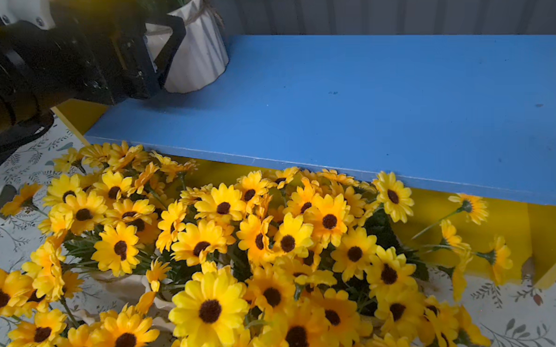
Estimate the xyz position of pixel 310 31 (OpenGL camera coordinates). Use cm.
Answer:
(6.4, 23.9, -57.5)

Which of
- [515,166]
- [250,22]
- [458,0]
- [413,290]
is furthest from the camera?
[250,22]

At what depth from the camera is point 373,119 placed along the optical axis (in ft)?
0.950

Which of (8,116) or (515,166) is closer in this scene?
(515,166)

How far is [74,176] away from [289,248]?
0.214 m

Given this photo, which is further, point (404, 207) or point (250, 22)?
point (250, 22)

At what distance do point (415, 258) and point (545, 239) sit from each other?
0.475 feet

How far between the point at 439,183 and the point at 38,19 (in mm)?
324

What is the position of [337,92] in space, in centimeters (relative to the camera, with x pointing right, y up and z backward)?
(6.4, 7.9, -32.7)

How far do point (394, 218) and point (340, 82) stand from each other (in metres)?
0.171

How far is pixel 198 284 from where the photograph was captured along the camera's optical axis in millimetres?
180

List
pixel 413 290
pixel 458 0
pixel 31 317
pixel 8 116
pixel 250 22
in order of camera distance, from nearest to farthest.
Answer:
pixel 413 290 → pixel 8 116 → pixel 31 317 → pixel 458 0 → pixel 250 22

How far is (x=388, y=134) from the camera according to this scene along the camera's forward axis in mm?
273

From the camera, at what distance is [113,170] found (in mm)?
307

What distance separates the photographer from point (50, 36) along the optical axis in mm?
268

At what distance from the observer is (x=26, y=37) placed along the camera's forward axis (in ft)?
0.846

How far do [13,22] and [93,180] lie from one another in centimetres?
12.6

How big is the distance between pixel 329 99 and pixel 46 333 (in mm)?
301

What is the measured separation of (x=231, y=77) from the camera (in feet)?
1.278

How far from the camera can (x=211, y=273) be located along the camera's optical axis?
0.594ft

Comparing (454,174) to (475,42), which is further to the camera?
(475,42)

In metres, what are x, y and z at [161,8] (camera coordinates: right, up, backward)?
(-0.106, 0.144, -0.317)

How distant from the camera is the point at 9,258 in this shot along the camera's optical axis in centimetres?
49.9
